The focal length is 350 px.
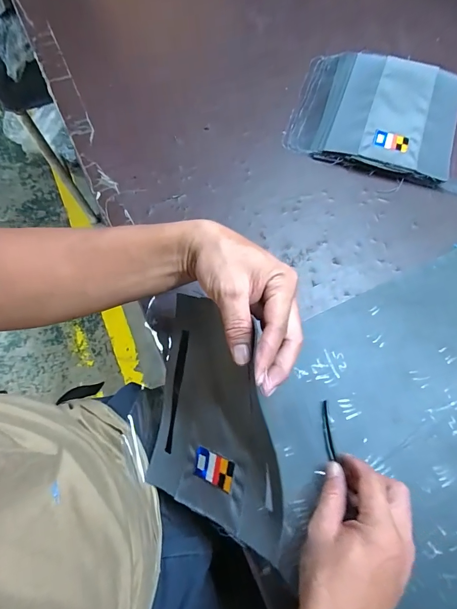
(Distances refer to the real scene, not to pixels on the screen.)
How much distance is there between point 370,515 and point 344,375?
15.0 cm

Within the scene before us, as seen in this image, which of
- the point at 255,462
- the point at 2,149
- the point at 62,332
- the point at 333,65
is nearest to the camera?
the point at 255,462

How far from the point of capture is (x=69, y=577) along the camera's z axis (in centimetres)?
24.1

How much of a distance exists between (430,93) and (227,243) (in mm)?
481

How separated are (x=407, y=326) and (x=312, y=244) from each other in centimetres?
15.5

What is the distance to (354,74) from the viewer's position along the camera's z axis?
1.842ft

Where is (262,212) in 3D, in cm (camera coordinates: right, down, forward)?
(4.7, -12.7, 48.0)

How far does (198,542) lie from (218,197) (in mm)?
430

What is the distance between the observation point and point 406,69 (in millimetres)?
543

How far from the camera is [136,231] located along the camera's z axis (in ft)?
1.068

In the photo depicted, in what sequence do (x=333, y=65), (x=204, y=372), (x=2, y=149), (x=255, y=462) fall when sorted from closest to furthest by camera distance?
(x=255, y=462), (x=204, y=372), (x=333, y=65), (x=2, y=149)

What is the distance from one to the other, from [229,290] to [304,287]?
0.176m

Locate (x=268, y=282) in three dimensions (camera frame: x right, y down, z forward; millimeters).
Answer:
(34, -18, 285)

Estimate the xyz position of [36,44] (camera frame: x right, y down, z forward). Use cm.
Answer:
(-34.5, -47.1, 66.3)

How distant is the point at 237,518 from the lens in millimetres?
324

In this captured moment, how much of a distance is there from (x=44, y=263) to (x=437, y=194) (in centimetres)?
49.5

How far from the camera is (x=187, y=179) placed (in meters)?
0.504

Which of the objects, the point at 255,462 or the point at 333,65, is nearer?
the point at 255,462

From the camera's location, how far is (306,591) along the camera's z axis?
0.248m

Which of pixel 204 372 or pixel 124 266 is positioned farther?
pixel 204 372

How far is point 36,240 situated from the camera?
333 millimetres

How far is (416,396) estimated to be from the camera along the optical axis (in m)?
0.370

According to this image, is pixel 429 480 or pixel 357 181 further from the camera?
pixel 357 181
